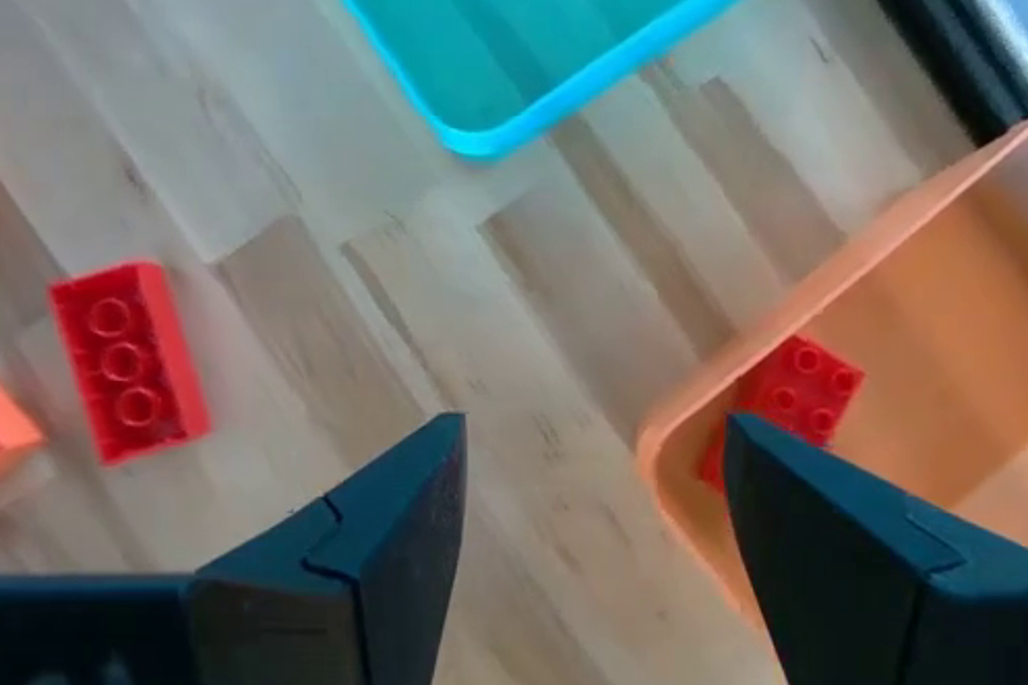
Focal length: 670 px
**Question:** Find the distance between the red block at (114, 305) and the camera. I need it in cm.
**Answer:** 23.0 cm

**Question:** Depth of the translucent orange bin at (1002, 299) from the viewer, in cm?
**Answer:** 26.8 cm

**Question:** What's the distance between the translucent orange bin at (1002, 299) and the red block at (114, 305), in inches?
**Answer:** 13.2 in

